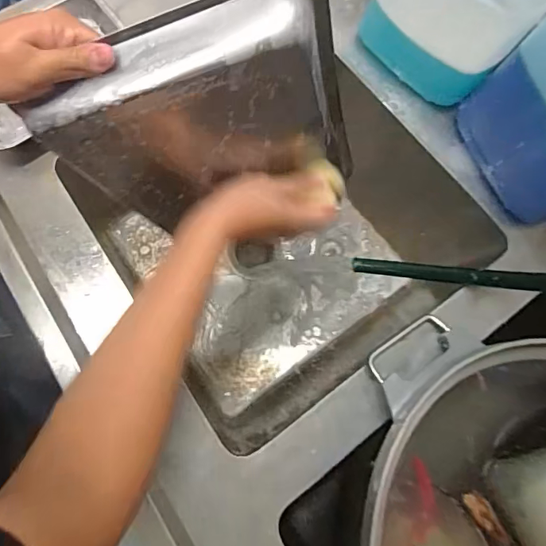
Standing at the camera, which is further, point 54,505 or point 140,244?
point 140,244

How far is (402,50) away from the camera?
639 millimetres

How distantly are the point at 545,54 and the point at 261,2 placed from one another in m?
0.347

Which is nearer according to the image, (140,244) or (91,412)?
(91,412)

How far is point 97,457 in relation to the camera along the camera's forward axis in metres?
0.332

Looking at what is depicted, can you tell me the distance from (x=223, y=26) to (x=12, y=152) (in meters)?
0.420

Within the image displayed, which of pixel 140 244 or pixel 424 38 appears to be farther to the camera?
pixel 140 244

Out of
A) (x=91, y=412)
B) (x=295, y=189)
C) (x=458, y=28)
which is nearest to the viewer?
(x=91, y=412)

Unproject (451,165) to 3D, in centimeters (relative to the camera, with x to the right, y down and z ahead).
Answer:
(24.4, -15.8, 64.7)

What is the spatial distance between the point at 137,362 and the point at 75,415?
0.198 feet

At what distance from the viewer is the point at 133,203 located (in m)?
0.482

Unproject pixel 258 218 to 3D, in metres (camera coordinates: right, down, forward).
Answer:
(-0.018, -0.060, 0.452)

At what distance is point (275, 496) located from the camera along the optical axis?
54.8 cm

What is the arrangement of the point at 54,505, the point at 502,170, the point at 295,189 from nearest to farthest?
the point at 54,505 < the point at 295,189 < the point at 502,170

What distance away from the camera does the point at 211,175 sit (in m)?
0.440

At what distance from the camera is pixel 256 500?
543 millimetres

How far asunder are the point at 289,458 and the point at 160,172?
1.157 ft

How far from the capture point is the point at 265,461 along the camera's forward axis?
55.2 centimetres

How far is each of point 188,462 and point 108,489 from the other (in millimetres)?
220

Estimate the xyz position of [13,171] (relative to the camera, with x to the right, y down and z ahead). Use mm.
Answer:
(-364, -142, 561)

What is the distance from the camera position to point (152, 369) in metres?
0.379

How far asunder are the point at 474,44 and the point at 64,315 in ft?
1.954

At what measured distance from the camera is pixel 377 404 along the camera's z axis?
58.2 cm
